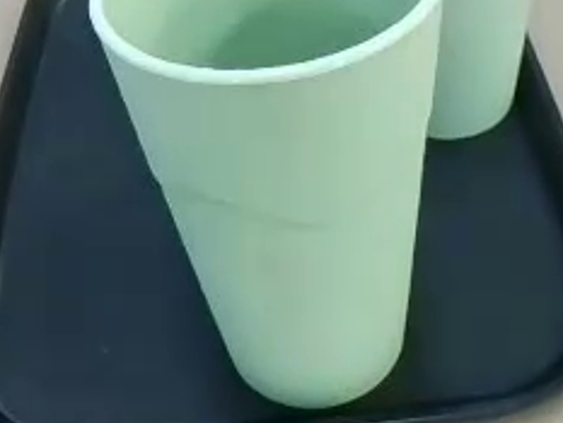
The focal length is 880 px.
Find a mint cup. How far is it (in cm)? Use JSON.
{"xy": [267, 18], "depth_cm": 26.1}
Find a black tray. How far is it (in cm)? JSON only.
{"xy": [78, 332], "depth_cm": 33.2}
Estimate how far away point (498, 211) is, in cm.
36.3
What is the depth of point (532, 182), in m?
0.373
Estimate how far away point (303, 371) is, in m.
0.286
